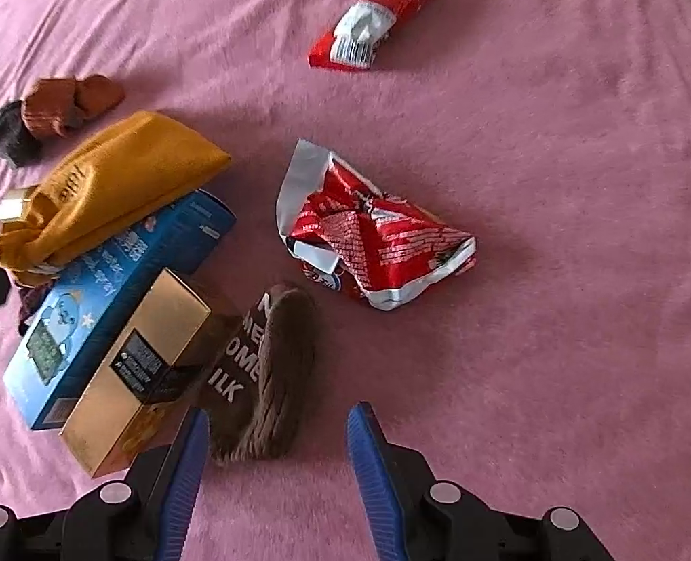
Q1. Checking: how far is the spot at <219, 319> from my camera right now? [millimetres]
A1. 193 millimetres.

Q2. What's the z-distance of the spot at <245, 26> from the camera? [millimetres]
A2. 245 millimetres.

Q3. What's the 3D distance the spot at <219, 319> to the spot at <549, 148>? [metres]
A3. 0.194 metres.

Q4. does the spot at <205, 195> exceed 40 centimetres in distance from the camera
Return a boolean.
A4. False

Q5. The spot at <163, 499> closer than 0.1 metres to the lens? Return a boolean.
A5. True

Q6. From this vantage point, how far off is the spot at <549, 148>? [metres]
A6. 0.198 metres.

